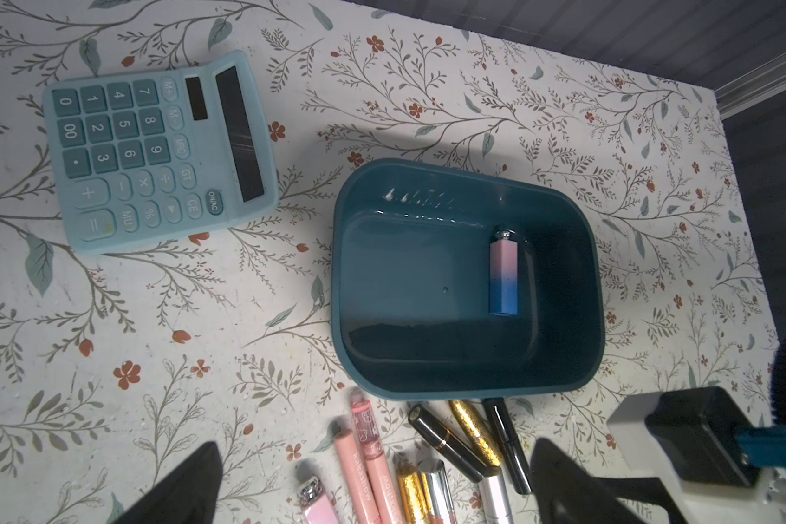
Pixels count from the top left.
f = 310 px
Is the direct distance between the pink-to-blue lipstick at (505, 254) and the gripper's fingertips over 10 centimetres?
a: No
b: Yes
b
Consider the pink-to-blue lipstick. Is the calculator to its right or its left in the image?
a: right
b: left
b
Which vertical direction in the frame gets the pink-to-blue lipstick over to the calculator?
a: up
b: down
a
